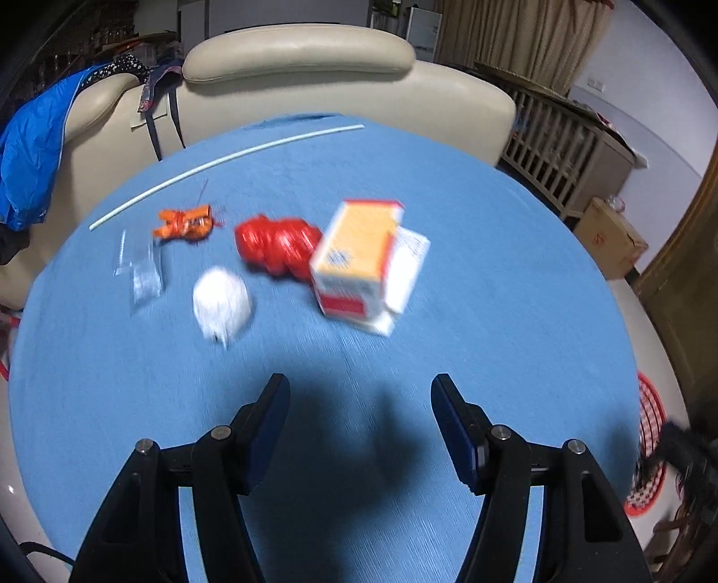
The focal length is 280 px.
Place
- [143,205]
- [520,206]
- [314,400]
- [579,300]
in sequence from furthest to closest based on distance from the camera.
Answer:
[520,206], [143,205], [579,300], [314,400]

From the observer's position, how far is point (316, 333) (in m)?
0.21

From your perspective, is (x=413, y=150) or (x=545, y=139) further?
(x=545, y=139)

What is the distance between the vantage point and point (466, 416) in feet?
0.27

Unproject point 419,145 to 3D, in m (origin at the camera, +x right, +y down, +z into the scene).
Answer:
(0.124, -0.329, 0.481)

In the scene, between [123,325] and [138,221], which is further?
[138,221]

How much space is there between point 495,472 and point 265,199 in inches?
13.59

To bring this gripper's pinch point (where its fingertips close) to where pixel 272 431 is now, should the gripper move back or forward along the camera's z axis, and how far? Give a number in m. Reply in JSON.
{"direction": "back", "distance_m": 0.043}

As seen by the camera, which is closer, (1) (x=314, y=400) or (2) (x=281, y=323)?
(1) (x=314, y=400)

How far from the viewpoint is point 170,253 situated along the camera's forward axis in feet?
0.81

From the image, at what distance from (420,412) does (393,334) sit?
0.213ft

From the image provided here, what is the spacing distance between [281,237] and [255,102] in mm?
507

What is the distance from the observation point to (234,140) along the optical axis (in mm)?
434

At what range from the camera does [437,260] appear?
0.27 m

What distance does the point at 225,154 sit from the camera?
0.39m

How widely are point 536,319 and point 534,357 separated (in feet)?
0.15

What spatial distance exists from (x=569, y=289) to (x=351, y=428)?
1.024 feet

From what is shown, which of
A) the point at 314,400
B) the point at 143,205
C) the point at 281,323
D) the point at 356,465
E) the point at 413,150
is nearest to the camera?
the point at 356,465

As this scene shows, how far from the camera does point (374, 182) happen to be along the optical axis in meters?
0.36

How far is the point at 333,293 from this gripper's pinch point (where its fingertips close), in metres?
0.07

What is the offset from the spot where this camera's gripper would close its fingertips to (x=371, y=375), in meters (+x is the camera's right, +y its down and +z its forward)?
(0.010, 0.014, 0.063)

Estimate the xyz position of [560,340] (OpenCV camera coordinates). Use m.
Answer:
(0.209, 0.034, 0.227)

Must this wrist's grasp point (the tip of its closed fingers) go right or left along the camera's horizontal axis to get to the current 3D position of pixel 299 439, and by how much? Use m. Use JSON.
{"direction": "left", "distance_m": 0.038}

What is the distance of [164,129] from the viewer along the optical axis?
42.5 centimetres

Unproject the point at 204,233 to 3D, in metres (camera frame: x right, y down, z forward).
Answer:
(-0.164, -0.080, 0.255)

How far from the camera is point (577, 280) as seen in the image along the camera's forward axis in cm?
29.1

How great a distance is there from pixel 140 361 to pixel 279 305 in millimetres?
134
